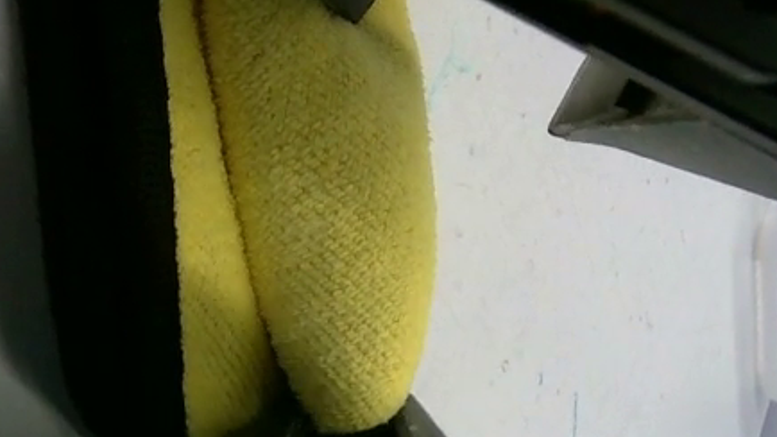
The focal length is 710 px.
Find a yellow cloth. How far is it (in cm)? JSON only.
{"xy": [296, 104], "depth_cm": 11.2}
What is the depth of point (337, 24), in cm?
11.5
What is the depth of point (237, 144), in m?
0.114
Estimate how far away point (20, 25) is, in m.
0.102
